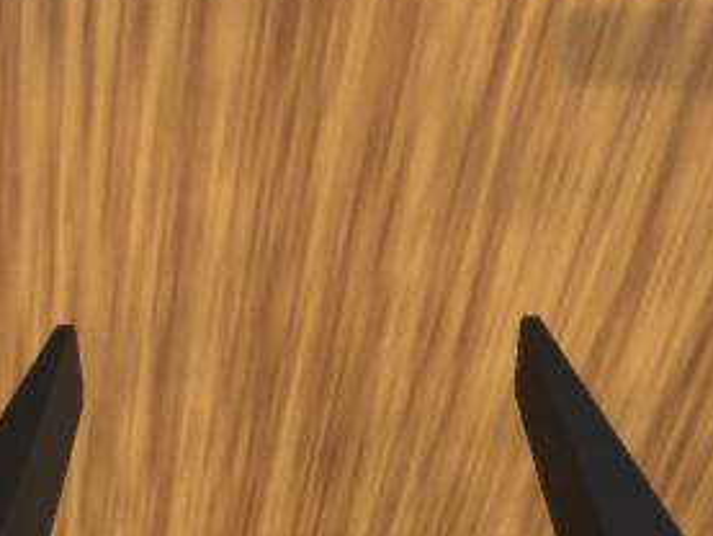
Between the spot at pixel <544, 179> and the spot at pixel <508, 447>, the one that comes first in depth is the spot at pixel <544, 179>.
The spot at pixel <570, 99> sits 28.9 cm from the camera.
The depth of the spot at pixel <534, 279> is 32.0 cm.
In terms of distance to the camera, between the spot at pixel <441, 524> and the spot at pixel <52, 310> the larger belongs to the spot at pixel <441, 524>.
The spot at pixel <55, 289> lies at roughly 30.9 cm from the camera.
The 3D distance between the spot at pixel <508, 447> and the spot at pixel <570, 99> comes to 12.2 cm.
